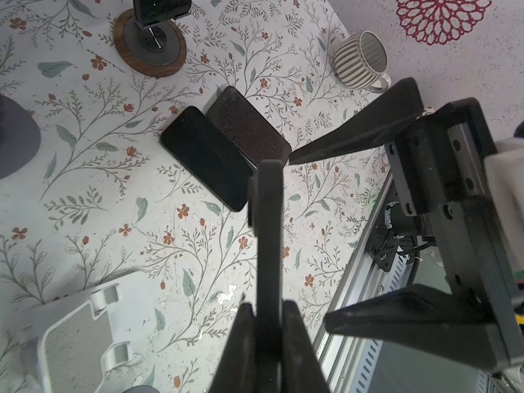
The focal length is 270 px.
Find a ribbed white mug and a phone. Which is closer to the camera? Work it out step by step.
Ribbed white mug: pixel (359, 58), depth ~ 51.9 cm
Phone: pixel (192, 139), depth ~ 37.2 cm
Comparison: 37.2 < 51.9
Closer: phone
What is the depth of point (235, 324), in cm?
7.8
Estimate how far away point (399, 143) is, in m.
0.186
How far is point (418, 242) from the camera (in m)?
0.620
